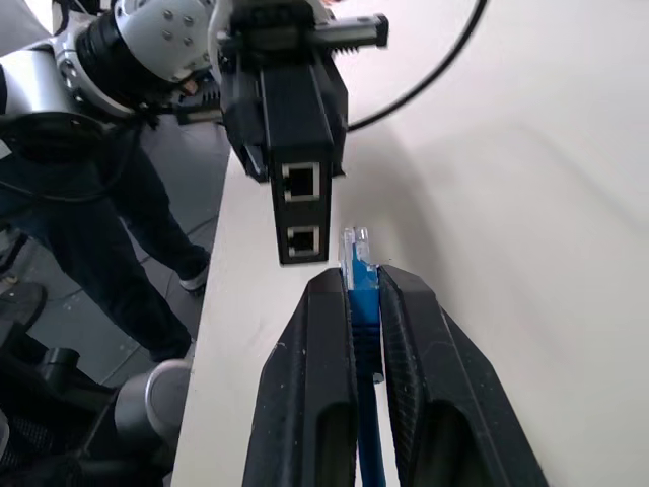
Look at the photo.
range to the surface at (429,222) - 0.252 m
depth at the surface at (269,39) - 0.155 m
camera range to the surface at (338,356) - 0.064 m
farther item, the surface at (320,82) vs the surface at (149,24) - The surface at (149,24)
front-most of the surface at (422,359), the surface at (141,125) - The surface at (422,359)
